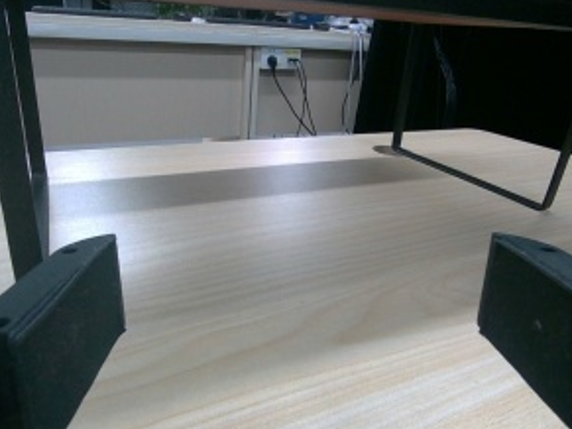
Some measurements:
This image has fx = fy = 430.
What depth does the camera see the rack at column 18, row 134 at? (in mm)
It's 172 mm away.
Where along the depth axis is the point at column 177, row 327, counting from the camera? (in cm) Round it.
Its depth is about 20 cm.
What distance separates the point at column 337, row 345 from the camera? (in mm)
The point at column 337, row 345 sits about 195 mm away.
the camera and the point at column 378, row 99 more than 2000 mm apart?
no
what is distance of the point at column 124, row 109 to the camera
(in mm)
1330 mm from the camera.
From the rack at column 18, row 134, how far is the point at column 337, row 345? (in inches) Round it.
I'd say 6 in.
